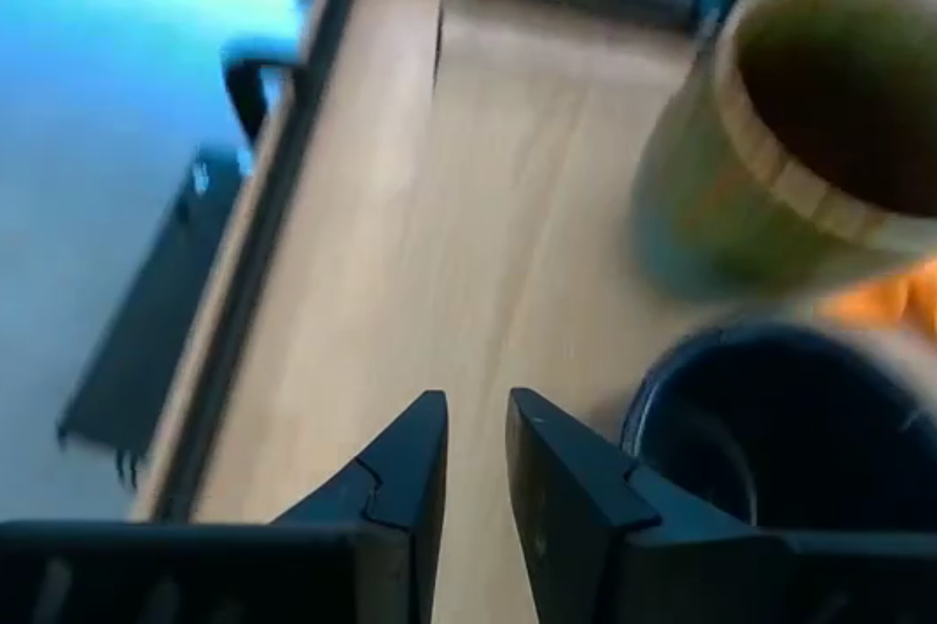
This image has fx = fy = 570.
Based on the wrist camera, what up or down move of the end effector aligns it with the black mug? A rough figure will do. 67 mm down
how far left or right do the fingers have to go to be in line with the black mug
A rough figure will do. 126 mm to the right
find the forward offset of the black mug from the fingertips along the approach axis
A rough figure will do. 96 mm
